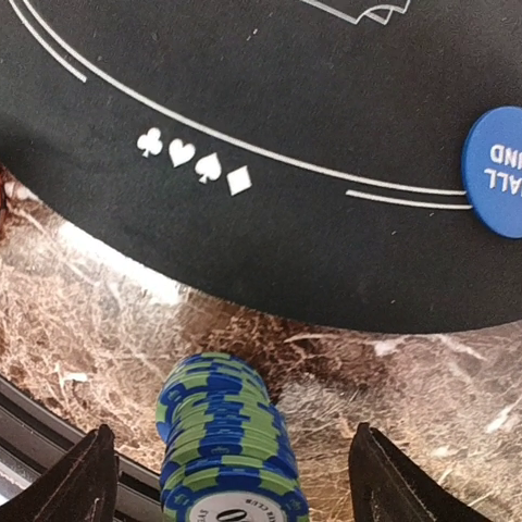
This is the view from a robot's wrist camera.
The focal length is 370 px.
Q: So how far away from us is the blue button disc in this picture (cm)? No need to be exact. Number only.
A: 10
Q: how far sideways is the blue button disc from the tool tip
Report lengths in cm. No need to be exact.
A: right: 10
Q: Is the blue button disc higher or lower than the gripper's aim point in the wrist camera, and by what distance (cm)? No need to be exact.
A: up: 8
